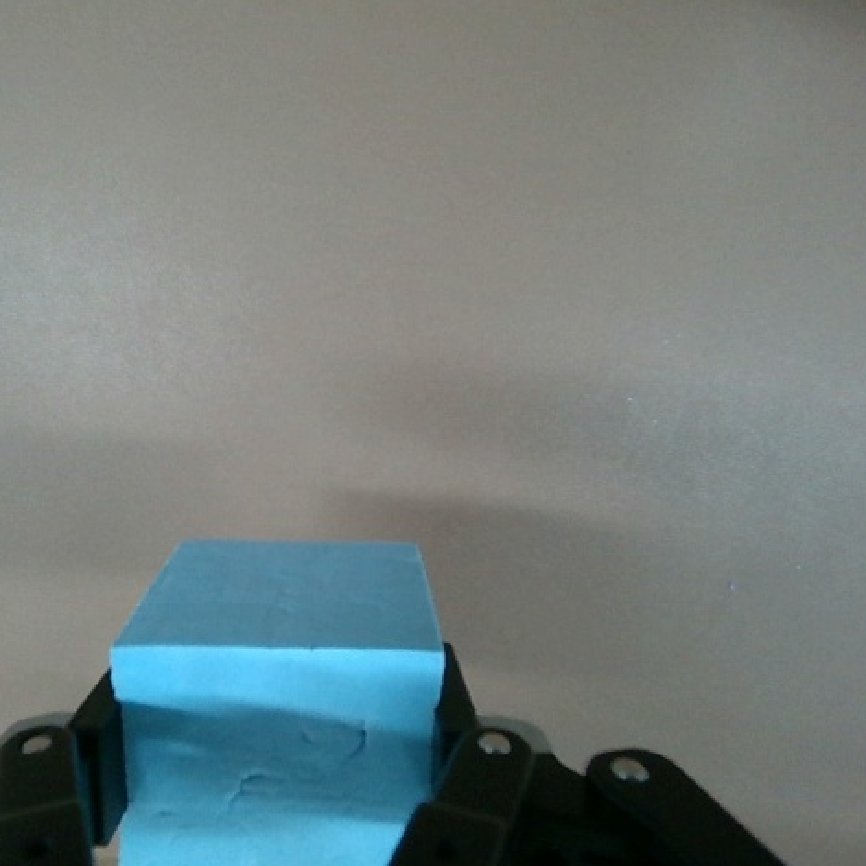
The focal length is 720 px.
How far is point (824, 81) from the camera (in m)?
0.293
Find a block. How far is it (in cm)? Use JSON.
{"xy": [279, 667], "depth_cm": 12.8}
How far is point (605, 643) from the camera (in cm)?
31.8
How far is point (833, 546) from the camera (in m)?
0.313
